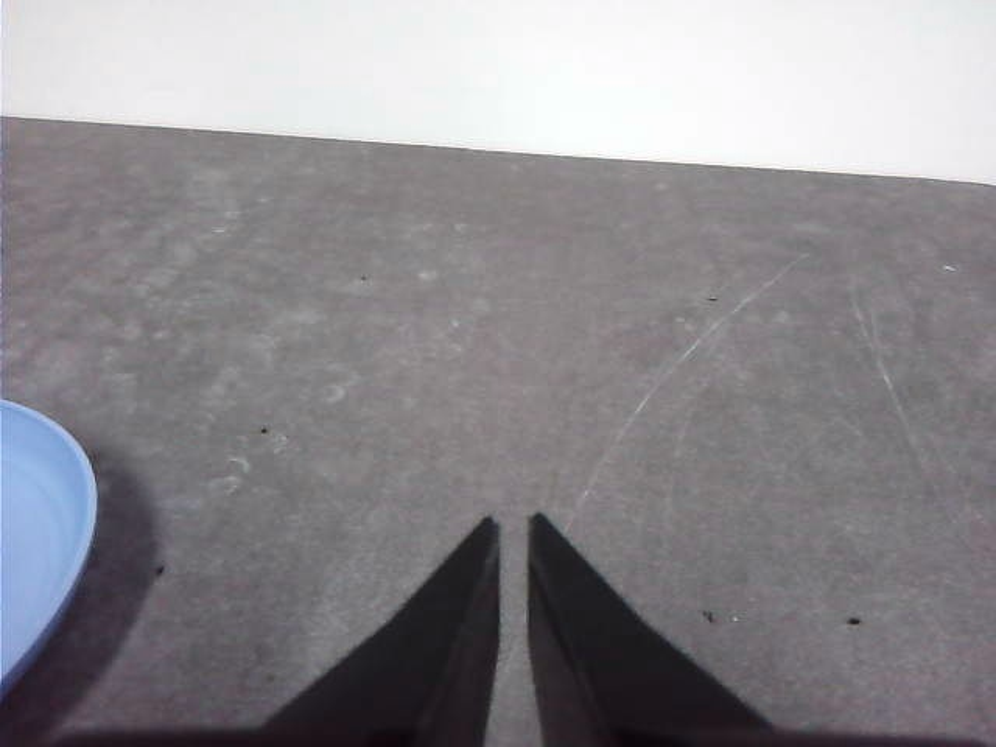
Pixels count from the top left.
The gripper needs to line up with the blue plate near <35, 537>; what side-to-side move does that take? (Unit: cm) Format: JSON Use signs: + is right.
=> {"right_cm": -17.0}
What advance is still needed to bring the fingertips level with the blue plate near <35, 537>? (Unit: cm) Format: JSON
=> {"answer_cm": 10.9}
